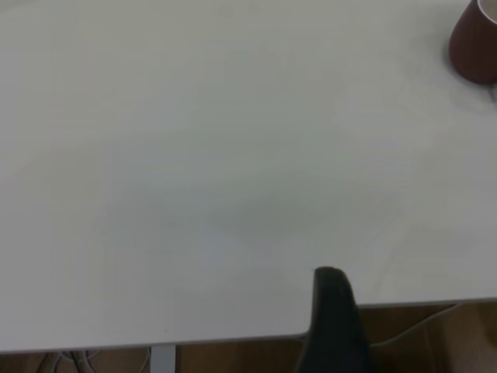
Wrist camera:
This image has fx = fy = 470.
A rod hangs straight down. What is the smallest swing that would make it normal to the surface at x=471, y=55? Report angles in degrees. Roughly 89 deg
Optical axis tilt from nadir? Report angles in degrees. Roughly 25 deg
